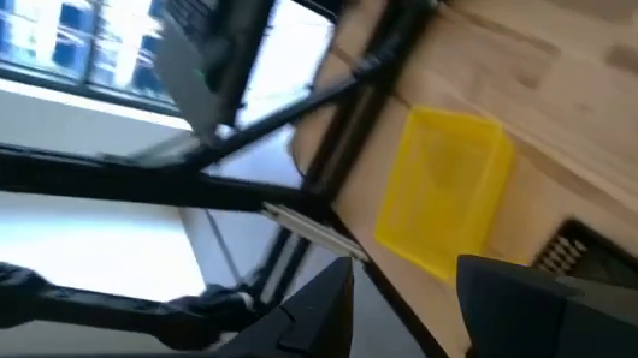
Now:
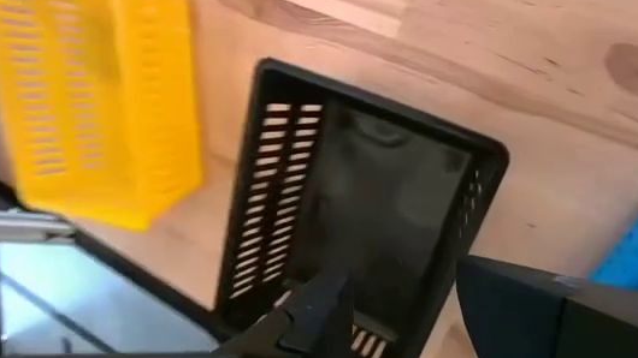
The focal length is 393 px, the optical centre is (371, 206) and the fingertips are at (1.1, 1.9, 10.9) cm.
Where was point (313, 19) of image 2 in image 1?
[598, 195]
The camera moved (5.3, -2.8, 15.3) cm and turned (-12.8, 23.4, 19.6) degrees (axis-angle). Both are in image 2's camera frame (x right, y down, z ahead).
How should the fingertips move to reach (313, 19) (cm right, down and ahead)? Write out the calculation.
Match in image 1: (598, 195)
Lens distortion: small
Corrected for the turn = (598, 195) rotated by (12.8, -23.4, -19.6) degrees = (395, 68)
Disparity in x = 395 - 313 = 82 px
Pixels from centre = 395 - 371 = 24 px
Depth = (focal length * move right - pixels from centre * move ahead) / disparity = (393 * 5.3 - 24 * 15.3) / 82 = (2082.9 - 367.2) / 82 = 1715.7 / 82 = 20.9 cm
Right of the camera = (x - centre x) * depth / focal length = (313 - 371) * 20.9 / 393 = -3.1 cm
Down from the camera = (y - centre y) * depth / focal length = (19 - 206) * 20.9 / 393 = -9.9 cm
From the fingertips = (right, down, depth) - fingertips = (-3.1, -9.9, 20.9) - (1.1, 1.9, 10.9) = (-4.2, -11.8, 10.0) cm
Between the fingers? no
